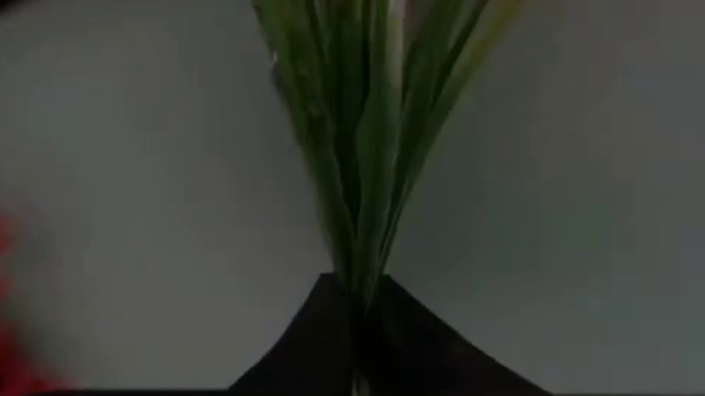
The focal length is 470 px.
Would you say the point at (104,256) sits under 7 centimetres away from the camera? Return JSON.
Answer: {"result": false}
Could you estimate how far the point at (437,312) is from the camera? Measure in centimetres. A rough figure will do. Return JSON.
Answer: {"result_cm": 13}
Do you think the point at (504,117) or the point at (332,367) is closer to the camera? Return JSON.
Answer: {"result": "point at (332,367)"}
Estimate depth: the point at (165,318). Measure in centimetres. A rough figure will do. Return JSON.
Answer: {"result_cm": 15}
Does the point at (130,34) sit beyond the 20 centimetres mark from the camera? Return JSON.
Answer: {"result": false}
